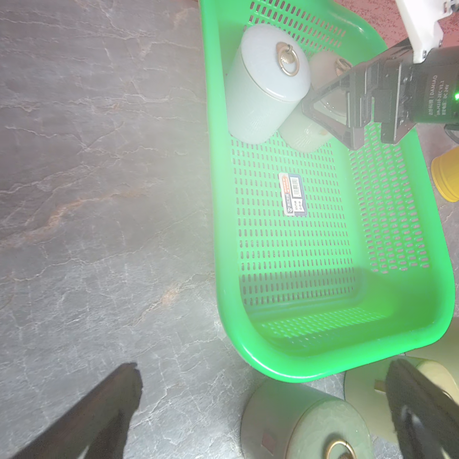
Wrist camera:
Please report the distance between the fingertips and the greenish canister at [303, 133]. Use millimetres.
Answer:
287 millimeters.
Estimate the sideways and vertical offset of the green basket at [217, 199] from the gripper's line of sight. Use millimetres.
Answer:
Left: 32 millimeters / up: 24 millimeters.
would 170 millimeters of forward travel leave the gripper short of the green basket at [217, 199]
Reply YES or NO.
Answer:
NO.
